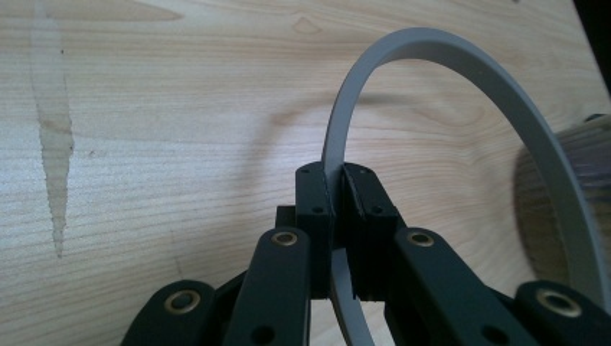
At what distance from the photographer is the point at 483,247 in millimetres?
229

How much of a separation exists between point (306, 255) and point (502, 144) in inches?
11.16

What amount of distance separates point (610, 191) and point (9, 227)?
325mm

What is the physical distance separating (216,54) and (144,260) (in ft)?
0.32

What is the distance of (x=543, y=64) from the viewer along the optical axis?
391mm

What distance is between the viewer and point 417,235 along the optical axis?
0.242 feet

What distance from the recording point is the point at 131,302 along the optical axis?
0.11m

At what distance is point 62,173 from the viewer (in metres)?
0.11

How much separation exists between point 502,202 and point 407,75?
5.25 inches

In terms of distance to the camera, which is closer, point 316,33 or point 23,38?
point 23,38

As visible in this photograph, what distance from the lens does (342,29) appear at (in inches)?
8.04

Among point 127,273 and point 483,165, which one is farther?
point 483,165

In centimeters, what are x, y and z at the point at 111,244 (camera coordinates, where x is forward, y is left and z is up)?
(11.2, 7.0, -2.6)

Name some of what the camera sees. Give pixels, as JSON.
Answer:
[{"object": "band", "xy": [476, 69]}]

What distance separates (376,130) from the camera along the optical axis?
0.20 metres

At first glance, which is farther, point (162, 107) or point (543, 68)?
point (543, 68)

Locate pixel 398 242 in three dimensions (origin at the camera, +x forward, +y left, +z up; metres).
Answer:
(0.071, -0.021, -0.016)

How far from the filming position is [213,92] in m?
0.15
